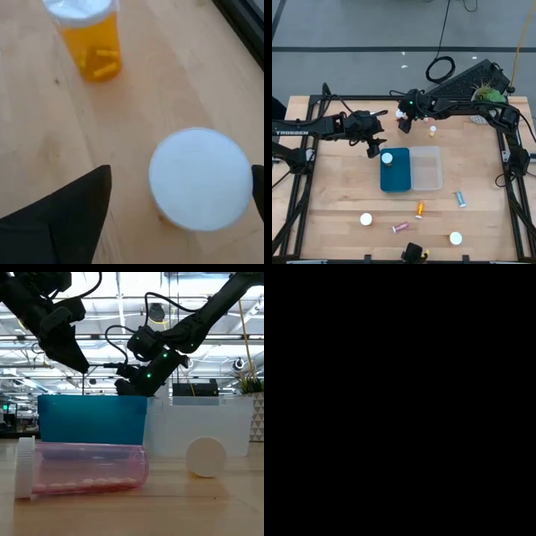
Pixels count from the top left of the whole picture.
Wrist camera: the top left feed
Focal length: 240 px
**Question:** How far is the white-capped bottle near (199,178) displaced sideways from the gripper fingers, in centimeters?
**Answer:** right: 0.7 centimeters

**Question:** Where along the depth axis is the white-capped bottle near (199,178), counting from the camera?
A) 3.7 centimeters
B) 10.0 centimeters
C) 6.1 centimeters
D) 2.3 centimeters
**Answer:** B)

